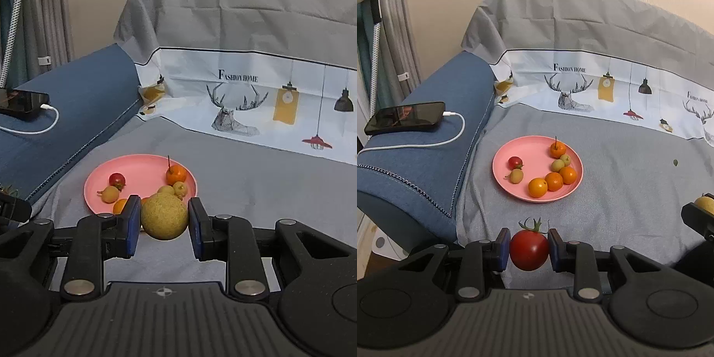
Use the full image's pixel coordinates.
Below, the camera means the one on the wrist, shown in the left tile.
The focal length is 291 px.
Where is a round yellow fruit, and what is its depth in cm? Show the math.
Position in the image: (163, 216)
Edge pixels: (153, 194), (175, 238)
Apparent size = √((175 − 153)² + (238 − 194)²) = 49 px
Physical size ≈ 2.3 cm
Distance = focal length × physical size / apparent size = 291 × 2.3 / 49 = 13.7 cm
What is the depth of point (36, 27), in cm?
91.9
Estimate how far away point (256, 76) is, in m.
0.768
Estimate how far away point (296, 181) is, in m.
0.544
